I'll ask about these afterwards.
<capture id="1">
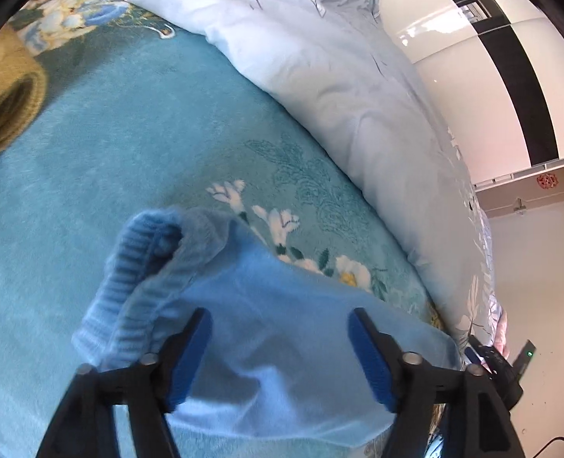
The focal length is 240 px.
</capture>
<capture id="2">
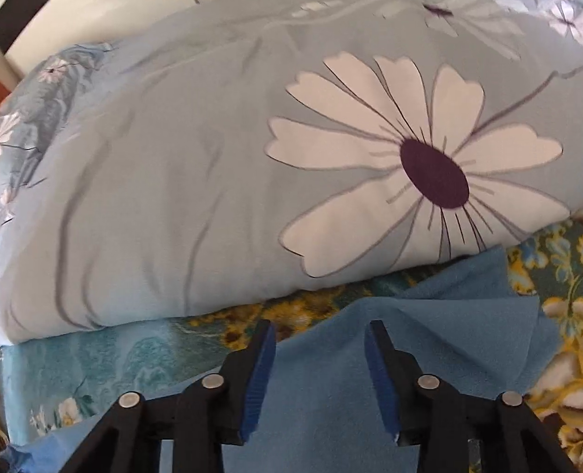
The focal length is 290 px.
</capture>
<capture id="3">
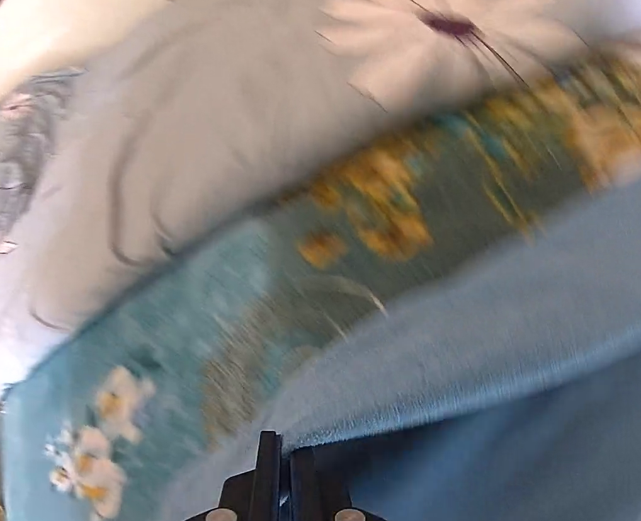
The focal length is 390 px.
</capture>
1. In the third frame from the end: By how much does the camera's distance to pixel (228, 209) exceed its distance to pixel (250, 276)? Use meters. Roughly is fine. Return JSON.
{"answer_m": 0.03}
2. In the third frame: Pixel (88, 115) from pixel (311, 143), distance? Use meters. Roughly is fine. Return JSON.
{"answer_m": 0.73}
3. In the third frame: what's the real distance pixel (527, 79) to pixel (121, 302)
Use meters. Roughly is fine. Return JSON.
{"answer_m": 0.44}
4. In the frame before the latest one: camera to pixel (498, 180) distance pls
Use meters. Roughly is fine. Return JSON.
{"answer_m": 0.13}
